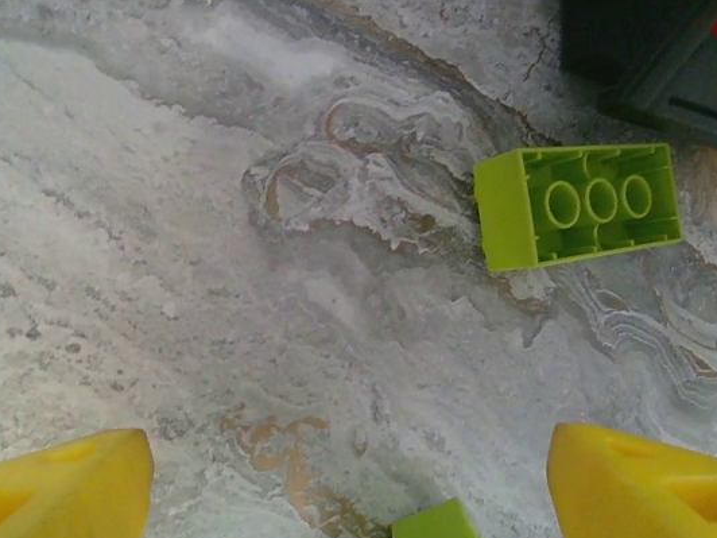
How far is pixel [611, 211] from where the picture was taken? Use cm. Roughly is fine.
16 cm.
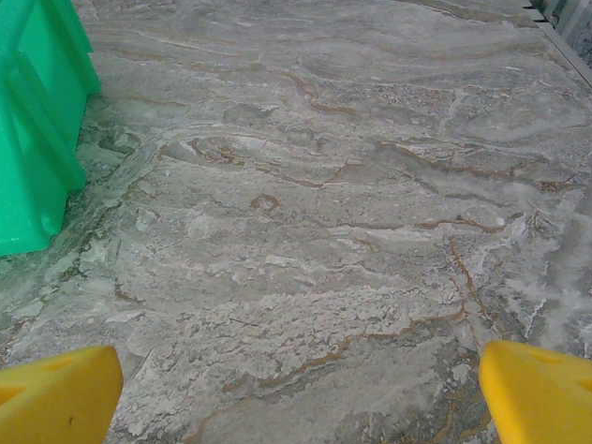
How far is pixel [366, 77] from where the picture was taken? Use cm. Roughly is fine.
27 cm.
